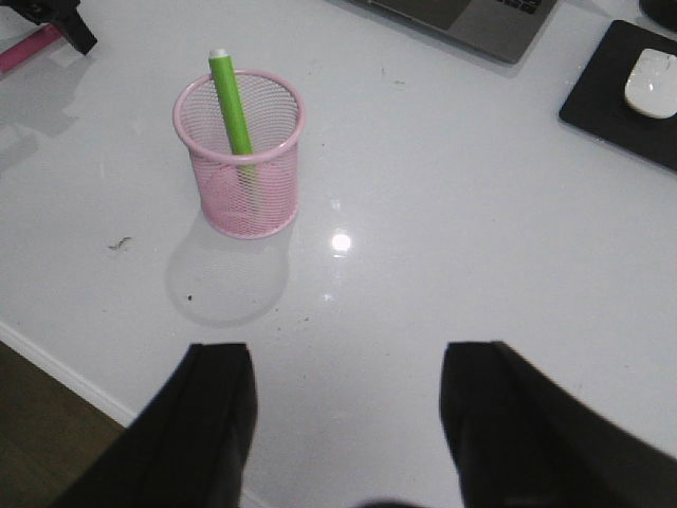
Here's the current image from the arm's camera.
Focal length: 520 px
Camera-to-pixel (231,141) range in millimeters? 387 mm
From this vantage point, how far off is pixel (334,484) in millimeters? 330 mm
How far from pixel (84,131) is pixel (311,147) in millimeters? 204 mm
